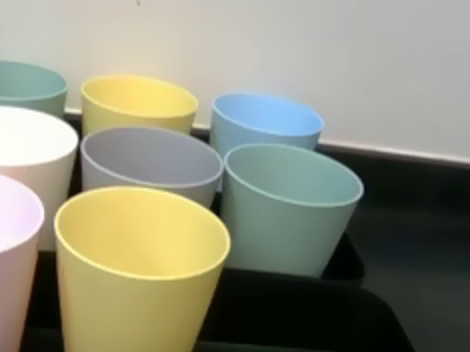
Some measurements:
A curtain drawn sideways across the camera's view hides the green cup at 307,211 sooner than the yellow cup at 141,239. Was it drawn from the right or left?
Right.

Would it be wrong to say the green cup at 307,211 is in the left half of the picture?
Yes.

